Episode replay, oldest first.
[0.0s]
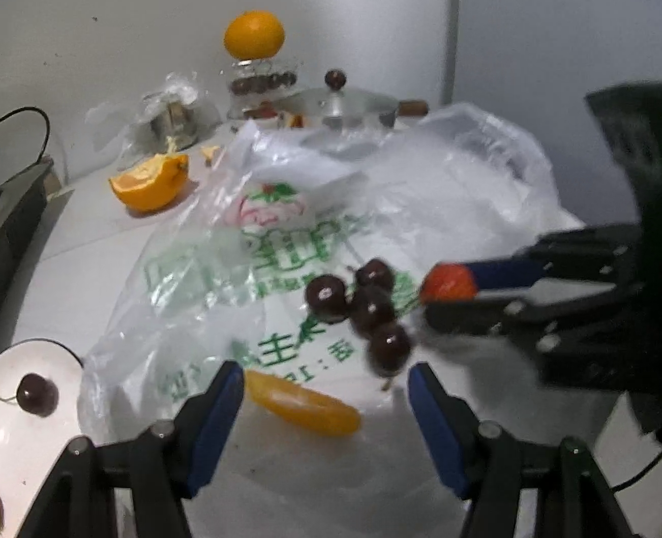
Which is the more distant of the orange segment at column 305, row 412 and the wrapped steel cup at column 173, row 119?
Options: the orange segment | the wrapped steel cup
the wrapped steel cup
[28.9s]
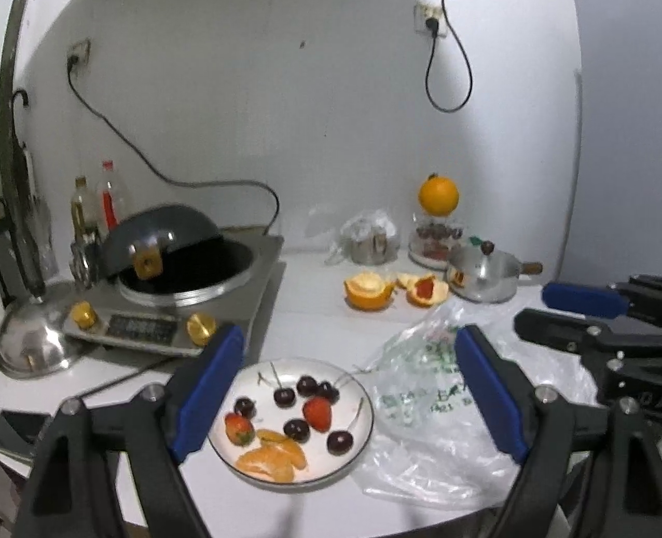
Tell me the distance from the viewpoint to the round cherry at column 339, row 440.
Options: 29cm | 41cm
29cm
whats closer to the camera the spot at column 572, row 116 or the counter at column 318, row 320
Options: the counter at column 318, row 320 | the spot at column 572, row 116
the counter at column 318, row 320
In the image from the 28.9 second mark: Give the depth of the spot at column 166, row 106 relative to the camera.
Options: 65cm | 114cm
65cm
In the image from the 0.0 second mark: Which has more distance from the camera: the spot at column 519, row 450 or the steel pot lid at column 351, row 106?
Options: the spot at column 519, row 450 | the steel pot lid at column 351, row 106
the steel pot lid at column 351, row 106
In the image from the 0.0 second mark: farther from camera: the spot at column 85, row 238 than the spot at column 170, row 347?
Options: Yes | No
Yes
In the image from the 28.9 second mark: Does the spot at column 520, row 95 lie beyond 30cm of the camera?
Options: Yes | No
Yes
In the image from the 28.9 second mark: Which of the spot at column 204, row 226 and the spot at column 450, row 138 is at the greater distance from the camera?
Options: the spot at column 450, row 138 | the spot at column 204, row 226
the spot at column 450, row 138
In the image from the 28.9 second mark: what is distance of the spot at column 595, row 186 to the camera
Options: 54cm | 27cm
54cm
